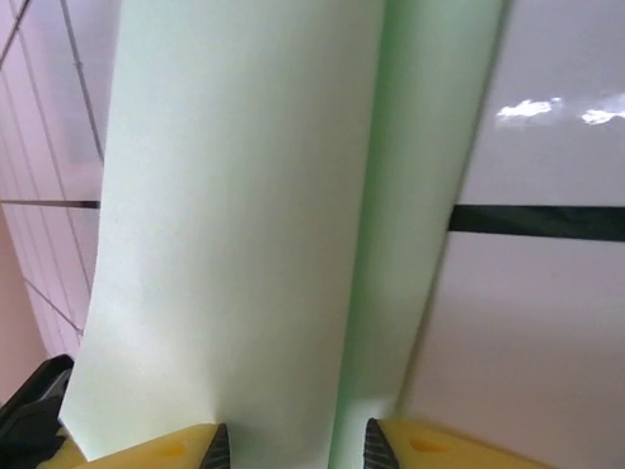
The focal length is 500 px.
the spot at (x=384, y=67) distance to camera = 3 in.
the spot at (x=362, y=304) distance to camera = 4 in.
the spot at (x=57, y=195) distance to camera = 12 in.
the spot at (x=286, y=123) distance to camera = 3 in.
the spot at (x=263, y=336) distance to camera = 4 in.
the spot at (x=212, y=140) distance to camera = 4 in.
